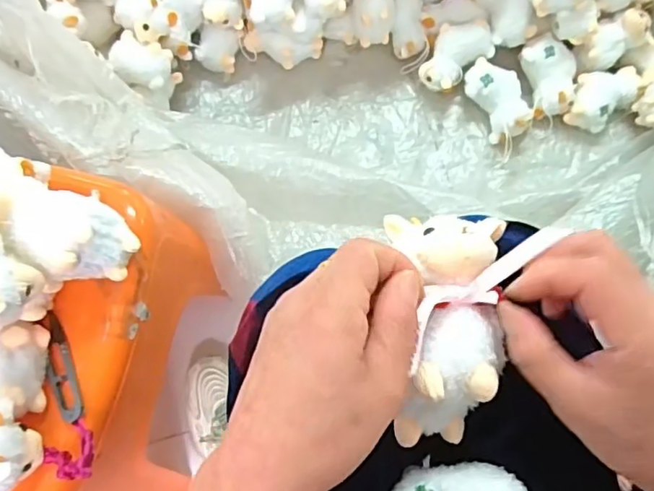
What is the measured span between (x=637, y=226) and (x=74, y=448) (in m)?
0.616

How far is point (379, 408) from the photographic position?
25.1cm

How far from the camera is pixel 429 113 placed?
0.901m

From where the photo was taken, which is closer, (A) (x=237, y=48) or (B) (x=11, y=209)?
(B) (x=11, y=209)

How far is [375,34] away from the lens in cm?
87.1

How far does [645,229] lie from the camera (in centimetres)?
63.7

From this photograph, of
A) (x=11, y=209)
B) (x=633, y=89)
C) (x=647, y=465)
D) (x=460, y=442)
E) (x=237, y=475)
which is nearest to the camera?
(x=237, y=475)

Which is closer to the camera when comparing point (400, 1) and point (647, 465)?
point (647, 465)

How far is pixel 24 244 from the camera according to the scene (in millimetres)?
444

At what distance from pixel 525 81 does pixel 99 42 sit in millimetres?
642

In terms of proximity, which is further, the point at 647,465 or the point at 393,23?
the point at 393,23

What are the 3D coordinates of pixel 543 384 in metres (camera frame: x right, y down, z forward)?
(0.109, 0.070, 0.286)

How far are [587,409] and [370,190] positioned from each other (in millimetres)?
438

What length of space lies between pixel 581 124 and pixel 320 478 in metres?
0.787

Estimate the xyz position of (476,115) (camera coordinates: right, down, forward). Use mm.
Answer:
(233, -202, 893)

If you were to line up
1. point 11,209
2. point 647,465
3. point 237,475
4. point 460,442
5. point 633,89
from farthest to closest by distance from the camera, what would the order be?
point 633,89
point 11,209
point 460,442
point 647,465
point 237,475

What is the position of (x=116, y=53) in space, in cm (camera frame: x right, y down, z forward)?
(-29.8, -27.1, 80.9)

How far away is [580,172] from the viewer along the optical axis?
2.852 ft

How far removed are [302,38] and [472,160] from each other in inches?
12.40

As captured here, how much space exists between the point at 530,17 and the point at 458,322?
69.5 cm

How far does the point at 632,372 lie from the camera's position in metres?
0.261

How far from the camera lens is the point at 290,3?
2.617ft

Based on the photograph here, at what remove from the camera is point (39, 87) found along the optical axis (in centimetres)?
66.9
